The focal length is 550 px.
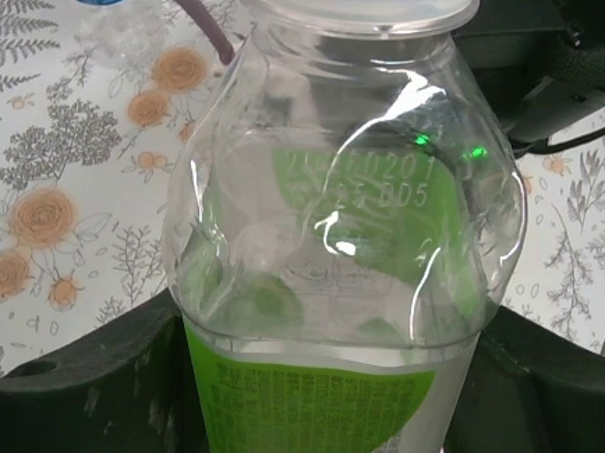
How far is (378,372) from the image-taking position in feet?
0.269

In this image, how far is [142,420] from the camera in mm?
82

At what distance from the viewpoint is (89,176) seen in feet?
1.257

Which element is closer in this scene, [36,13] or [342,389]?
[342,389]

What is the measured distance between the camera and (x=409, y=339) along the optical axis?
0.081 meters

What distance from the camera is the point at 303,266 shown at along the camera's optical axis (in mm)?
79

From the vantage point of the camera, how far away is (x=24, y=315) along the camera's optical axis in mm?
349

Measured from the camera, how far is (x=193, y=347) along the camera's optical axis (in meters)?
0.093

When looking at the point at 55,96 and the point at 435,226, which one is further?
the point at 55,96

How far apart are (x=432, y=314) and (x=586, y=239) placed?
0.381 metres

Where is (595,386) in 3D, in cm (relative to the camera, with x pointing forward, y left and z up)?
(6.7, -3.6, -2.0)

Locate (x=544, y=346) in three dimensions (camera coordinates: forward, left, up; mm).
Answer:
(86, -39, -19)

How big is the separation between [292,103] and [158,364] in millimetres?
46

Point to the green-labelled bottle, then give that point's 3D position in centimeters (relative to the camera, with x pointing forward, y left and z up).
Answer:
(343, 282), at (7.9, -0.6, -0.8)

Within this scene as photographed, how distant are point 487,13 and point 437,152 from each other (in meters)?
0.085

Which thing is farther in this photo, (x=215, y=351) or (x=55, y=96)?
(x=55, y=96)

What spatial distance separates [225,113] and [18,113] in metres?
0.363

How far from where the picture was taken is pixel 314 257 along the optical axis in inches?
3.12
